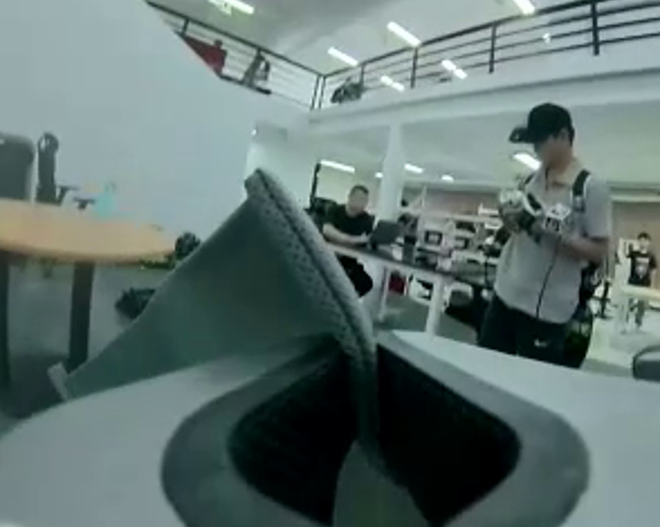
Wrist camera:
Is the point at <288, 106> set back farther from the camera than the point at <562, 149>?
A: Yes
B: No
A
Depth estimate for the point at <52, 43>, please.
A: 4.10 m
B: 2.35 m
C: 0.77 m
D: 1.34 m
B
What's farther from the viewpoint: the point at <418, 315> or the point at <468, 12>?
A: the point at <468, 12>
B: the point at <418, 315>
A
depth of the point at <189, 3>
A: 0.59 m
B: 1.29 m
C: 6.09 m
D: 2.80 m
C
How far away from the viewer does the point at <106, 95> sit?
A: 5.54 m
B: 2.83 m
B
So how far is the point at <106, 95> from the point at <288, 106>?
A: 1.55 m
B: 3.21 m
B
